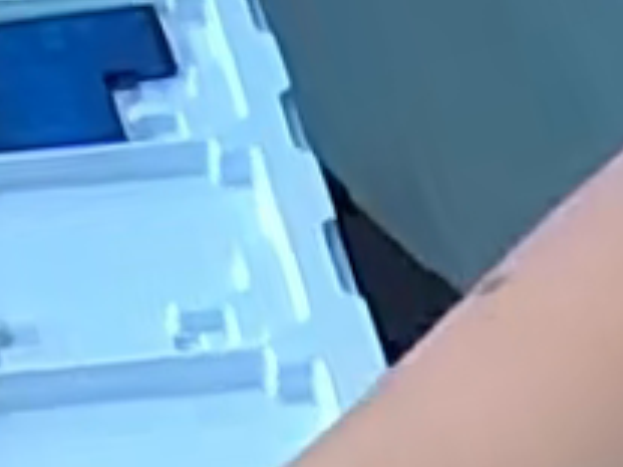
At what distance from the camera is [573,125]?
7.647ft

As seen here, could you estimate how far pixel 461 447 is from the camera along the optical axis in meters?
0.287

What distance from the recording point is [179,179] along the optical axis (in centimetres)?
57.4

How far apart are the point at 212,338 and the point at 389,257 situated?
0.224 ft

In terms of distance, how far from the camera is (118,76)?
62.3 centimetres

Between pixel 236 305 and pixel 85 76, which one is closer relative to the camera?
pixel 236 305

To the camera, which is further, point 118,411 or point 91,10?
point 91,10

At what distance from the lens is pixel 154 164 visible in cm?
57.6

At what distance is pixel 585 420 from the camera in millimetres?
284

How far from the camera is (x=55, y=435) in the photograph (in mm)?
492

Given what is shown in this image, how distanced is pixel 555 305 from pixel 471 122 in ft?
6.251

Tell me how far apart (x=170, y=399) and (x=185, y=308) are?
3.3 centimetres

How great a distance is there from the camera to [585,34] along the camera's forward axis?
223.7cm

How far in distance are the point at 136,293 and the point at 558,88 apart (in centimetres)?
177.0

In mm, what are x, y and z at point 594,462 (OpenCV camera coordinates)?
(41, 33, 281)

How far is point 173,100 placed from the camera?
0.605 metres

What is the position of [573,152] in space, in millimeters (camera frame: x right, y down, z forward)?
(312, -97, 2343)

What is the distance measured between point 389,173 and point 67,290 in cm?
165.7

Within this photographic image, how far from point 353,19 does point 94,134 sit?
4.764 feet

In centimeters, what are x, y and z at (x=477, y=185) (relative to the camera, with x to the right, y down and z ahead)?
(18.9, -5.5, 224.0)
